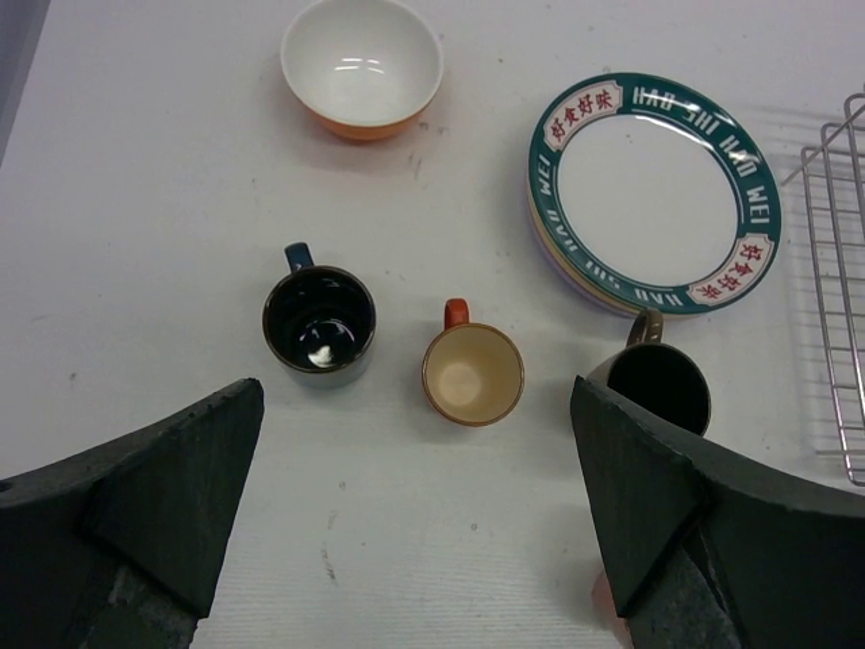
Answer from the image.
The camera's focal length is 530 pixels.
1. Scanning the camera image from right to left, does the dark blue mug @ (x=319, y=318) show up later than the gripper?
Yes
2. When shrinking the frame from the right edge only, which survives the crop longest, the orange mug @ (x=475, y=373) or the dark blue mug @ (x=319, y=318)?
The dark blue mug
